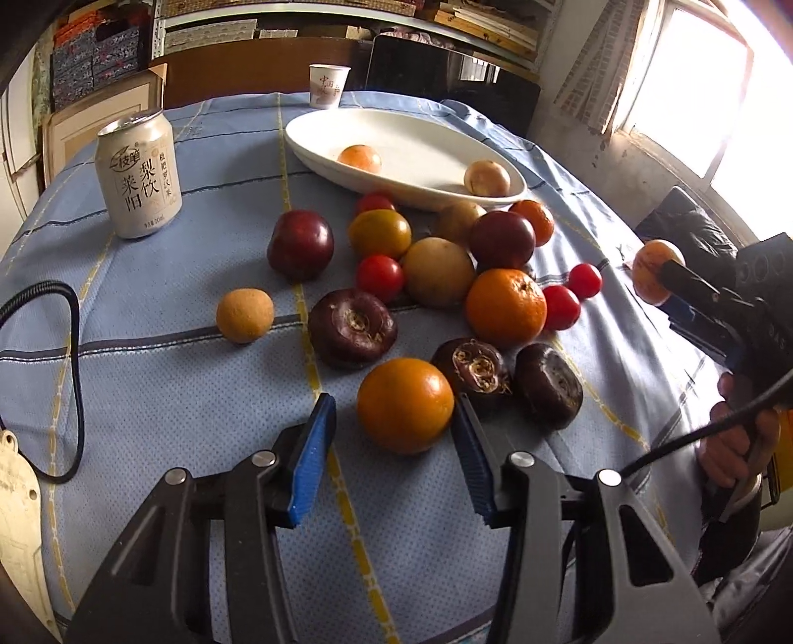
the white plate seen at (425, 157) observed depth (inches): 13
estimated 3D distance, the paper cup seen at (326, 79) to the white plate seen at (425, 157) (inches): 11
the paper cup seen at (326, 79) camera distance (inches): 15
